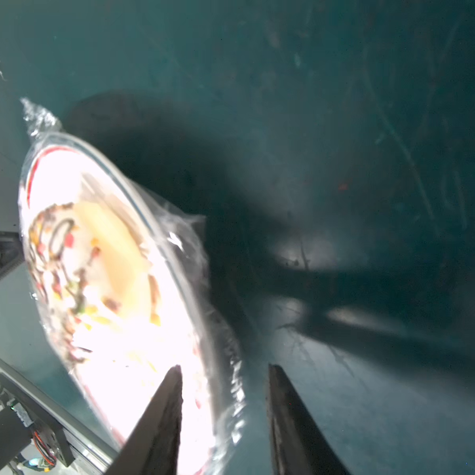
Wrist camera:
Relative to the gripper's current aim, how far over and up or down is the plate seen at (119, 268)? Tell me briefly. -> I'd say 4.3 centimeters to the left and 2.8 centimeters up.
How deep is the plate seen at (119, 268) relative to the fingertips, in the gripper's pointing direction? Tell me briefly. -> Estimated 3.0 centimeters.
